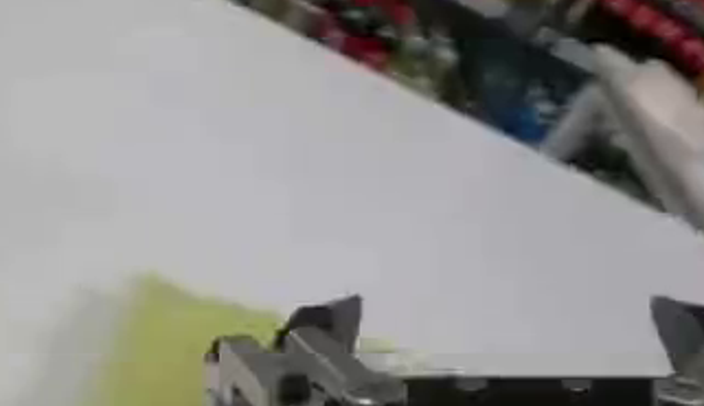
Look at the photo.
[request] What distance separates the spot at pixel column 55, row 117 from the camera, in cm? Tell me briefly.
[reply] Roughly 37.8 cm.
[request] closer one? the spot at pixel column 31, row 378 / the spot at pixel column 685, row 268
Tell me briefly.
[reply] The spot at pixel column 31, row 378 is closer to the camera.
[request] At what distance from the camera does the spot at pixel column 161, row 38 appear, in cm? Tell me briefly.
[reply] I'd estimate 48.3 cm.
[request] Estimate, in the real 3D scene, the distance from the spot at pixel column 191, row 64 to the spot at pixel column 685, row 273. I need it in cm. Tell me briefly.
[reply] Approximately 48.1 cm.
